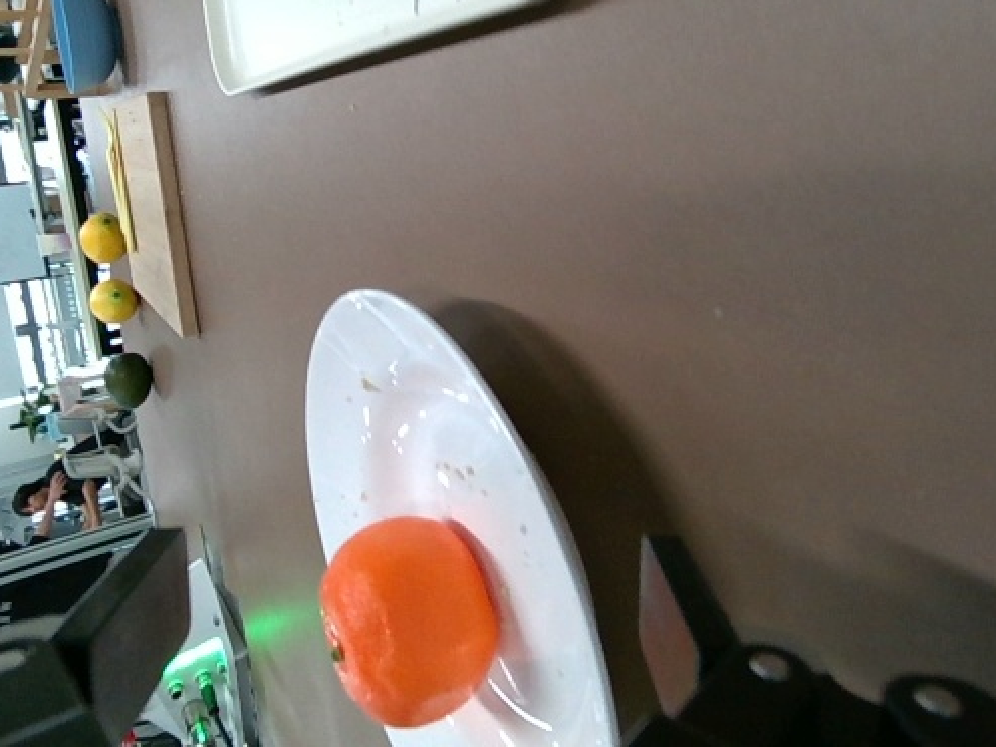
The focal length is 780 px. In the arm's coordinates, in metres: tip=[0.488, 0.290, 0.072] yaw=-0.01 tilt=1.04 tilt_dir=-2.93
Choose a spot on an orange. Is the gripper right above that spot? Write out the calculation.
Orange: pixel (412, 625)
Spot straight below the gripper: (687, 447)
Error right in the image ≈ -0.082 m
Error up in the image ≈ -0.101 m
Image right, in the arm's axes = (cos(yaw), sin(yaw)) = (cos(-0.01), sin(-0.01)) = (1.000, -0.010)
Image up, in the arm's axes = (-sin(yaw), cos(yaw)) = (0.010, 1.000)
Move = error right * image right + error up * image up = -0.082 * (1.000, -0.010) + (-0.101) * (0.010, 1.000) = (-0.083, -0.100) m
Goal = tip + move = (0.488, 0.290) + (-0.083, -0.100) = (0.405, 0.190) m
Distance to move = sqrt((-0.083)^2 + (-0.100)^2) = 0.130 m
Lined up (within 0.02 m)? 0.130 >= 0.02, so no
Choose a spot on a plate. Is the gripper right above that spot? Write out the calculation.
Plate: pixel (412, 436)
Spot straight below the gripper: (687, 447)
Error right in the image ≈ -0.141 m
Error up in the image ≈ -0.062 m
Image right, in the arm's axes = (cos(yaw), sin(yaw)) = (cos(-0.01), sin(-0.01)) = (1.000, -0.010)
Image up, in the arm's axes = (-sin(yaw), cos(yaw)) = (0.010, 1.000)
Move = error right * image right + error up * image up = -0.141 * (1.000, -0.010) + (-0.062) * (0.010, 1.000) = (-0.142, -0.061) m
Goal = tip + move = (0.488, 0.290) + (-0.142, -0.061) = (0.346, 0.229) m
Distance to move = sqrt((-0.142)^2 + (-0.061)^2) = 0.155 m
Lined up (within 0.02 m)? 0.155 >= 0.02, so no
